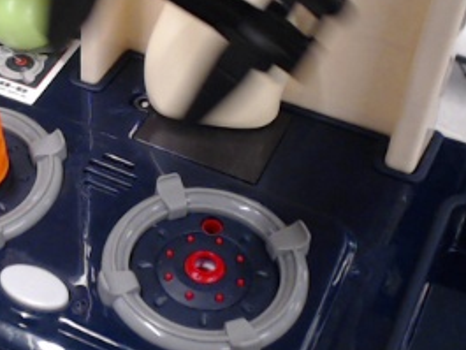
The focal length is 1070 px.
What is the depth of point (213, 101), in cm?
35.0
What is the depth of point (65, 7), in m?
0.356
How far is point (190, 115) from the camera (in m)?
0.358
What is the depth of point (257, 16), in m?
0.331
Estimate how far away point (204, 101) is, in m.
0.352
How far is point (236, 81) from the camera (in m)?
0.340
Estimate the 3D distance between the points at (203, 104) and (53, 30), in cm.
5.7
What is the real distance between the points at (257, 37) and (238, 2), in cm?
1.7
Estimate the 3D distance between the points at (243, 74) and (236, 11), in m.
0.020
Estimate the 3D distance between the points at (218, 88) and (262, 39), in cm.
2.6
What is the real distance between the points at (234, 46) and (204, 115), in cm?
3.1
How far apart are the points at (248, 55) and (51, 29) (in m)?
0.071
